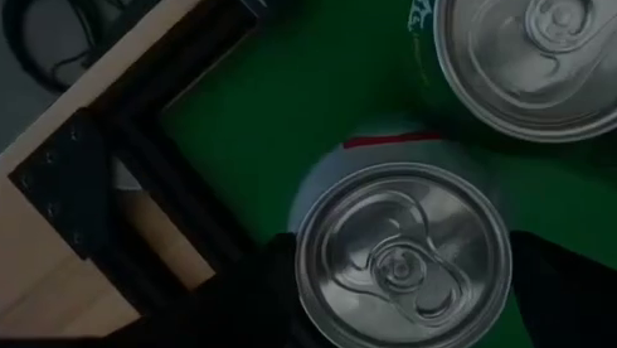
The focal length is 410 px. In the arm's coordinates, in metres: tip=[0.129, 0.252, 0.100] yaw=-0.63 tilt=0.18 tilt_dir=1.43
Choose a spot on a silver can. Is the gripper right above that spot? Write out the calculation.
Silver can: at (403, 264)
Going straight down, the gripper lands at: (399, 253)
Offset right in the image ≈ 0.001 m
Offset up in the image ≈ 0.001 m
Image right, in the arm's axes = (cos(yaw), sin(yaw)) = (cos(-0.63), sin(-0.63)) = (0.808, -0.589)
Image up, in the arm's axes = (-sin(yaw), cos(yaw)) = (0.589, 0.808)
Move = offset right × image right + offset up × image up = 0.001 × (0.808, -0.589) + 0.001 × (0.589, 0.808) = (0.001, 0.000) m
New position = tip + move = (0.129, 0.252) + (0.001, 0.000) = (0.130, 0.252) m
Length of the move = √(0.001² + 0.000²) = 0.001 m
Lined up (within 0.02 m)? 0.001 < 0.02, so yes
